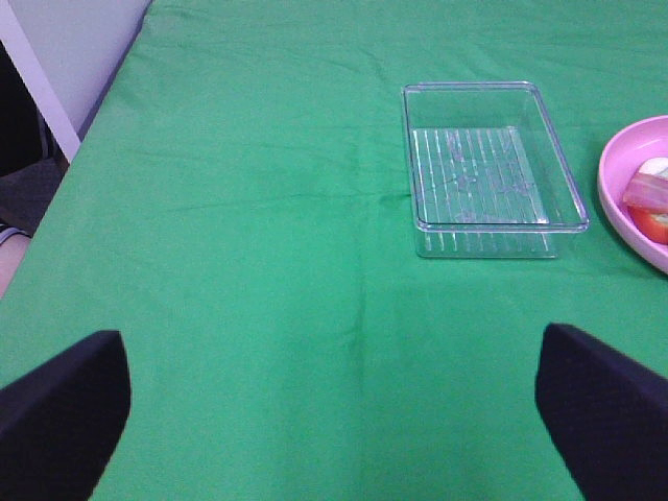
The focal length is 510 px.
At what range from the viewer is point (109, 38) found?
0.637 metres

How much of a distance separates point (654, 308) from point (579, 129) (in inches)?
8.48

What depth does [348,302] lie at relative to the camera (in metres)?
0.415

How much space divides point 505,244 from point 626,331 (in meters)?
0.111

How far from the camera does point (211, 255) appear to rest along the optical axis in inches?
17.56

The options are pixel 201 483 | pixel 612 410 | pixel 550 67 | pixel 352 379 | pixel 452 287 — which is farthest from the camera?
pixel 550 67

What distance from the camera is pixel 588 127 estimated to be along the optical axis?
1.791 ft

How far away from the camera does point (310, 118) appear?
565 millimetres

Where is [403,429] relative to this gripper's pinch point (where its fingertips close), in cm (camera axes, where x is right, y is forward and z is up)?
(4.8, 22.9, -10.5)

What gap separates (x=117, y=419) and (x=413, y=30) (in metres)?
0.656

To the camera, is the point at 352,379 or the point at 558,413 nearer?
the point at 558,413

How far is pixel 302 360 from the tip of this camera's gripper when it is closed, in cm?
27.2

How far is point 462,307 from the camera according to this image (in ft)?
1.344

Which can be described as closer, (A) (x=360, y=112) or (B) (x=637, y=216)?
(B) (x=637, y=216)

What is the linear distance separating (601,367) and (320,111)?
19.88 inches

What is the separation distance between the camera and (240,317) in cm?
40.7

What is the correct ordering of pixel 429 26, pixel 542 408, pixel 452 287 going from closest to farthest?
pixel 542 408 < pixel 452 287 < pixel 429 26

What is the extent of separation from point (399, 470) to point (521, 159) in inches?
12.81

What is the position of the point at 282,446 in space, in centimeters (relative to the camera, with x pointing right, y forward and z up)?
(-3.3, 34.5, -14.5)

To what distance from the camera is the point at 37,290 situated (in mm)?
425

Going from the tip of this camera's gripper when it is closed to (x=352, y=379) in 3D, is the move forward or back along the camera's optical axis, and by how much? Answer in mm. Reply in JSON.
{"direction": "forward", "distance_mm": 252}

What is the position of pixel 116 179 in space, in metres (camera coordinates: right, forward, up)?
(-0.211, 0.507, 0.048)

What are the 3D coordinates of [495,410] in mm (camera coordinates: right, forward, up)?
(112, 357, -126)

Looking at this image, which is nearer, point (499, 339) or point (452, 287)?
point (499, 339)

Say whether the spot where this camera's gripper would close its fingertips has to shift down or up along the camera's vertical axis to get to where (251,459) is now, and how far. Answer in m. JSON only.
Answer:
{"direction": "down", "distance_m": 0.120}

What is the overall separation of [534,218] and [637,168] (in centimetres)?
12.1

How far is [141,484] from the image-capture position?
1.087 ft
